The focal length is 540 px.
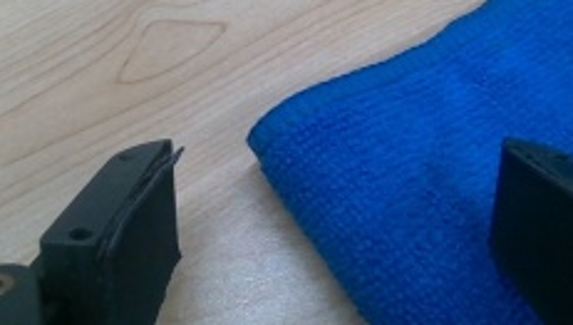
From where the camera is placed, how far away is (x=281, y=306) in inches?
4.40

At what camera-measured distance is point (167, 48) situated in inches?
5.35

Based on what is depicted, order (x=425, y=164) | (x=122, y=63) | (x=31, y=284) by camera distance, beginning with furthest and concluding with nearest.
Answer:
(x=122, y=63) > (x=425, y=164) > (x=31, y=284)

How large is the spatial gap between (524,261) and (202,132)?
7.4 cm

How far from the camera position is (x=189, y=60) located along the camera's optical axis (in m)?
0.135

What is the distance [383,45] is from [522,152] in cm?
6.1

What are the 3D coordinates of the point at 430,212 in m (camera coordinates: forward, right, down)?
(0.104, 0.027, 0.009)

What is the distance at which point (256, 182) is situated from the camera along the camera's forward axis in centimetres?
12.3

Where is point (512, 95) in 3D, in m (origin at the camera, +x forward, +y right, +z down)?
(0.124, 0.052, -0.016)

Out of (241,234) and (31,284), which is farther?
(241,234)

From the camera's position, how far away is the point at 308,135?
108 millimetres

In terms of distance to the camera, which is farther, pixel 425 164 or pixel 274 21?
pixel 274 21

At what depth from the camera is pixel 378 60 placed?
13.8 centimetres

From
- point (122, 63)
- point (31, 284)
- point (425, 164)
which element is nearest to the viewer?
point (31, 284)

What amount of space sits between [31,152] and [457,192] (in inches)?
3.70

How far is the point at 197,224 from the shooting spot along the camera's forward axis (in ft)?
0.386

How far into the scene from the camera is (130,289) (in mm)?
73

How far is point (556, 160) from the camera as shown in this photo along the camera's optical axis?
0.278 feet

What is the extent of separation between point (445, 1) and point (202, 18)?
66 mm

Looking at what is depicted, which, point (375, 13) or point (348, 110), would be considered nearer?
point (348, 110)

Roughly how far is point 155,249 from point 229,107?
5.4 cm

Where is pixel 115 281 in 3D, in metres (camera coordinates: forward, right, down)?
(0.067, -0.021, 0.015)
